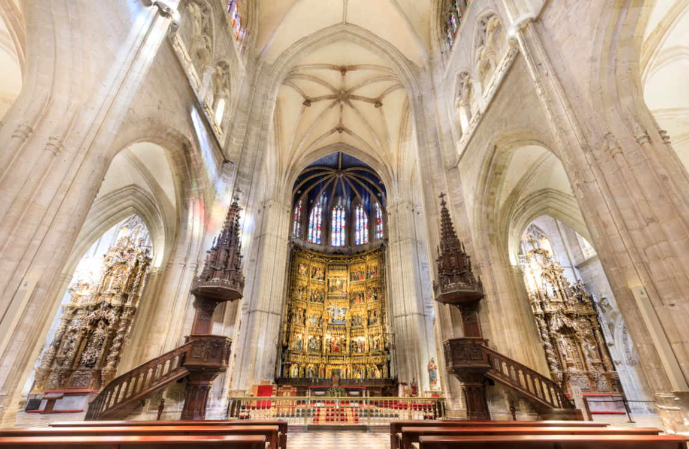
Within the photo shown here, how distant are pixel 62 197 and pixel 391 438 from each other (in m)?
5.29

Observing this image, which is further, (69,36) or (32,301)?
(69,36)

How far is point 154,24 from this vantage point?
5910 millimetres

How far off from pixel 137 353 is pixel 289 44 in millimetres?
12985

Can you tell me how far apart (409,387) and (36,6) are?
1705 centimetres

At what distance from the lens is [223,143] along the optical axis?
10164 mm

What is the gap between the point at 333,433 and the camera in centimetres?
666

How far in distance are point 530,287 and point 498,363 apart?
31.9 ft

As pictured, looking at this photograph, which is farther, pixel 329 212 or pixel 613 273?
pixel 329 212

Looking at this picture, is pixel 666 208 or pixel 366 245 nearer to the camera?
pixel 666 208

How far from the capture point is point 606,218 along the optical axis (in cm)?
440

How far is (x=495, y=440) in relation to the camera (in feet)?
7.17

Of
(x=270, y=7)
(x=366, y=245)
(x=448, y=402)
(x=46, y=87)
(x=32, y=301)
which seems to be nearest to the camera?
(x=32, y=301)

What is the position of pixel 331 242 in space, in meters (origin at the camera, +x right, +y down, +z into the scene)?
(-1.11, 1.57, 26.77)

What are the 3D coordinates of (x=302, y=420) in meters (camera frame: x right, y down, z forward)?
(-1.09, 5.14, 8.16)

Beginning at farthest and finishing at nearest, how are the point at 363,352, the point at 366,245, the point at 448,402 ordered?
the point at 366,245 → the point at 363,352 → the point at 448,402

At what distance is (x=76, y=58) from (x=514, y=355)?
10505 mm

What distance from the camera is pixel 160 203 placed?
1106 cm

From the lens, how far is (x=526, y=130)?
7027 millimetres

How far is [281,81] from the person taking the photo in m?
13.2

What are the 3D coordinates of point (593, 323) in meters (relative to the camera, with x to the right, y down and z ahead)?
(11.36, 4.53, 14.21)

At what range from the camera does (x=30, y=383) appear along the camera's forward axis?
43.3ft

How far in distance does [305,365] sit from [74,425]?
61.1 feet
